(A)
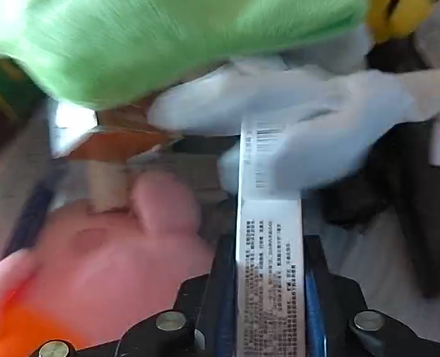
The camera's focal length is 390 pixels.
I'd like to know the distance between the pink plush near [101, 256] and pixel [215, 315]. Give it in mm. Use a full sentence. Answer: A string stretched from the pink plush near [101, 256] to pixel [215, 315] would measure 71 mm.
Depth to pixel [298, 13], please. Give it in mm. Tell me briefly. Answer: Along the camera's viewing axis, pixel [298, 13] is 114 mm out.
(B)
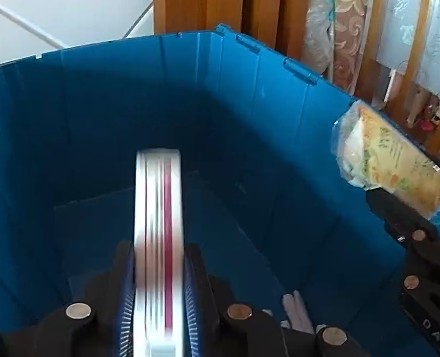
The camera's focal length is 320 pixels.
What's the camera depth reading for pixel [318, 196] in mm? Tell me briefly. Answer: The z-distance from the camera to pixel [318, 196] is 379 mm.
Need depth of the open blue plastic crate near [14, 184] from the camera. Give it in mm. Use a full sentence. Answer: Judging by eye, the open blue plastic crate near [14, 184] is 312 mm from the camera.
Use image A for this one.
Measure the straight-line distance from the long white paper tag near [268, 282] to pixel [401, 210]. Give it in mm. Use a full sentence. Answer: The actual distance between the long white paper tag near [268, 282] and pixel [401, 210] is close to 118 mm.
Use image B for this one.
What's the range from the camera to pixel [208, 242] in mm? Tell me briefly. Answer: Pixel [208, 242] lies at roughly 516 mm from the camera.
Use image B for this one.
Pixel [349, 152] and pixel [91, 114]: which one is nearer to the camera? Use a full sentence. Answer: Of pixel [91, 114] and pixel [349, 152], the one nearer the lens is pixel [349, 152].
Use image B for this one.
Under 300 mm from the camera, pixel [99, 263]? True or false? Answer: False.
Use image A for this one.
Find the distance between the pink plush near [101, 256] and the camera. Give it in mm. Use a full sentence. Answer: The camera is separated from the pink plush near [101, 256] by 141 mm.
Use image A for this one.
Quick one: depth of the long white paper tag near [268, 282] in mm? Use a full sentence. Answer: The depth of the long white paper tag near [268, 282] is 102 mm.
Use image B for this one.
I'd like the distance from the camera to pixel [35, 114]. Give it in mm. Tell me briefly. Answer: The camera sees pixel [35, 114] at a depth of 424 mm.
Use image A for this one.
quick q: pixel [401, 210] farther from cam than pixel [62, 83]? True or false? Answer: True.
